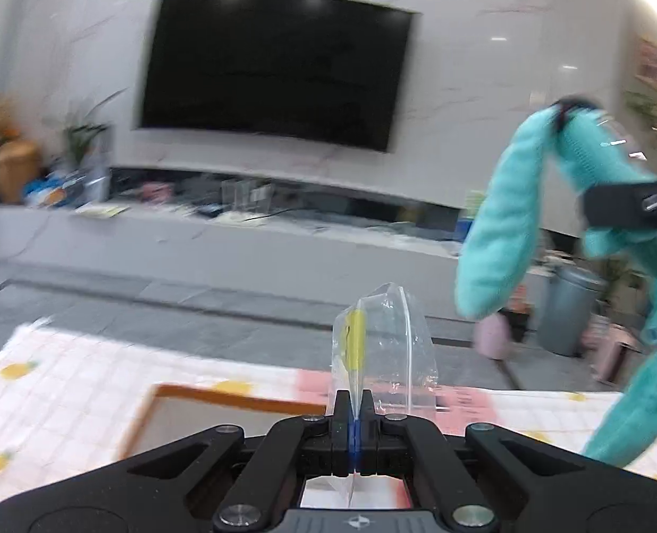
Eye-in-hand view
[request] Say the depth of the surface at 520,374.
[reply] ~1.39 metres
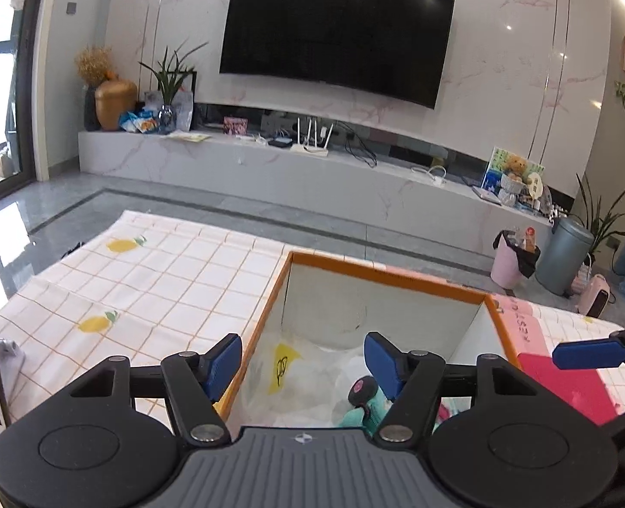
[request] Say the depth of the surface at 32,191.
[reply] ~1.50 metres
